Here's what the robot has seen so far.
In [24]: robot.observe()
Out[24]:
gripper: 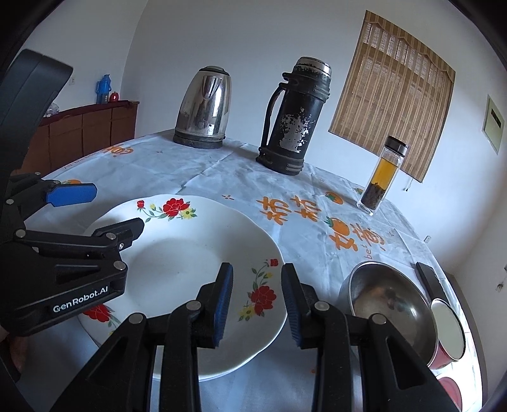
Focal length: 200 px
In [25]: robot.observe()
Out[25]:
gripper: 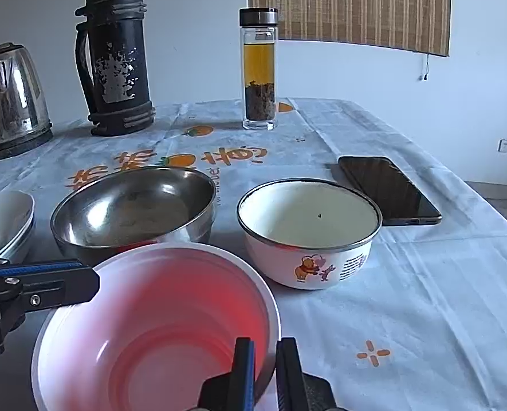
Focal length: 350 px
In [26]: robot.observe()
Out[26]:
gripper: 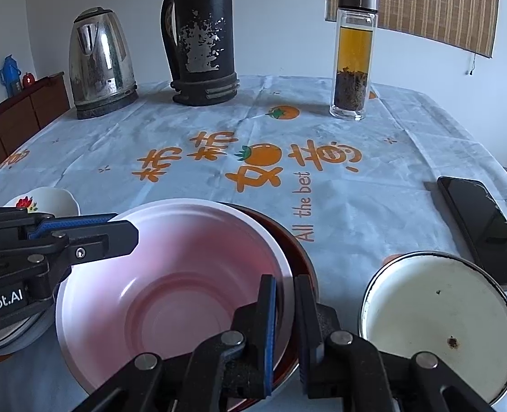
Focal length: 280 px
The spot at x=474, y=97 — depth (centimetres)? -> 137.6
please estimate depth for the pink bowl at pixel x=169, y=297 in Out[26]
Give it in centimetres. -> 16.3
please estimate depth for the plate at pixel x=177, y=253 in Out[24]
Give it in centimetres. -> 17.5
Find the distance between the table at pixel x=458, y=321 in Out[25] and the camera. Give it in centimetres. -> 21.3
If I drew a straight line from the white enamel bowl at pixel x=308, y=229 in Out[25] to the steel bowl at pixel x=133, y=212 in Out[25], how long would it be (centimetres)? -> 15.2
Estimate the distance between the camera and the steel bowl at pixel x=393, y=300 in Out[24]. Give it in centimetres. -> 15.5
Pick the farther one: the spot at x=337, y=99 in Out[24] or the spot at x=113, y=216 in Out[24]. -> spot at x=337, y=99 in Out[24]
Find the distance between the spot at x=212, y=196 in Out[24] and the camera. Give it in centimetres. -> 30.9
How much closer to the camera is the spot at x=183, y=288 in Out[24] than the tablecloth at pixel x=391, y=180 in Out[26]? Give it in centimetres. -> 14.1
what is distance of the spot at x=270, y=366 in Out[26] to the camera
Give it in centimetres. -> 7.2
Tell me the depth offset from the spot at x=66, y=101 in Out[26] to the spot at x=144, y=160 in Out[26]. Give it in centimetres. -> -161.6
